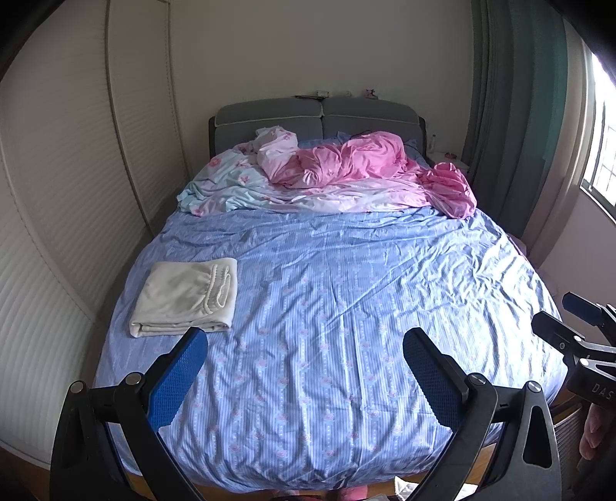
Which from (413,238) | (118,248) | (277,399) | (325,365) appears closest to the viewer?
(277,399)

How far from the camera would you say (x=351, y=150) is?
100.6cm

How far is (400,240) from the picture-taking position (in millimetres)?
812

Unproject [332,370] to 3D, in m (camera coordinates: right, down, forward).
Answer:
(0.065, 0.254, 0.503)

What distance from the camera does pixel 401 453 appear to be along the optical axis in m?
0.36

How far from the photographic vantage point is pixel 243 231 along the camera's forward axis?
84.8 centimetres

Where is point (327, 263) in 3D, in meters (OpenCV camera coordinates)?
(0.071, 0.007, 0.743)

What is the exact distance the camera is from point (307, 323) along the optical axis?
0.59 metres

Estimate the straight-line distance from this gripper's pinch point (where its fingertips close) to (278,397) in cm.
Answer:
42.8

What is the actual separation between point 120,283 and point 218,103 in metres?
1.76

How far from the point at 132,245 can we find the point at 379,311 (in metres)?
1.64

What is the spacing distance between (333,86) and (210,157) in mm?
1288

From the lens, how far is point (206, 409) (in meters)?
0.43

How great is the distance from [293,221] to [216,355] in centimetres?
55.4

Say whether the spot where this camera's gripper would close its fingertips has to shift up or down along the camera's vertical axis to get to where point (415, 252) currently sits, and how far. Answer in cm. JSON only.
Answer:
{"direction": "up", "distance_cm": 6.6}

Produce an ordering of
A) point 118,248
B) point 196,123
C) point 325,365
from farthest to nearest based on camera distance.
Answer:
point 196,123
point 118,248
point 325,365

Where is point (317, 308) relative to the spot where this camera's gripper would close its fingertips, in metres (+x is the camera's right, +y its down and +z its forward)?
(0.035, 0.093, 0.497)

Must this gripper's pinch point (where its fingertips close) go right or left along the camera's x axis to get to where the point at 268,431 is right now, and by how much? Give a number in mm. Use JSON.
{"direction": "left", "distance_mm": 76}

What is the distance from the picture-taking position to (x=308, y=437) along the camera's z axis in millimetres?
396

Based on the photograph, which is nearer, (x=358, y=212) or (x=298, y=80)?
(x=358, y=212)

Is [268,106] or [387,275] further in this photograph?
[268,106]

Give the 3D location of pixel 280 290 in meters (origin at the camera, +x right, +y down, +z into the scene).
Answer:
(-0.068, 0.083, 0.671)

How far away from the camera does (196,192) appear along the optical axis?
1.12 meters

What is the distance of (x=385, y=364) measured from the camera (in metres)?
0.51

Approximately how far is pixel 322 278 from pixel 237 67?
2072mm

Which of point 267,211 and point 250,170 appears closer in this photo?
point 267,211

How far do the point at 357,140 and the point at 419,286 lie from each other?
2.596 ft
